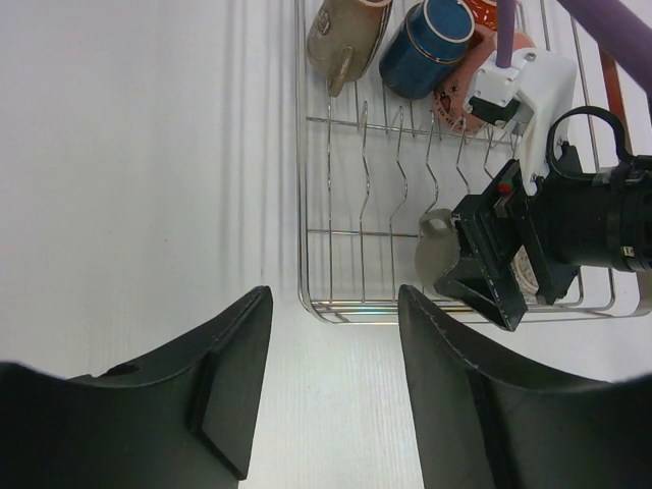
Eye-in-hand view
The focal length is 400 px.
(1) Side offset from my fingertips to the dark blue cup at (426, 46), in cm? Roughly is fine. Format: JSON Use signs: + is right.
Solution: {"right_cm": 8}
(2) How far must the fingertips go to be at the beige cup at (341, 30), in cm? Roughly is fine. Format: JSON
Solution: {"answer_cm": 27}
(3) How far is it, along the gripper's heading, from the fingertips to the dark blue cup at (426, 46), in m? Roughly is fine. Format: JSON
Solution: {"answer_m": 0.27}
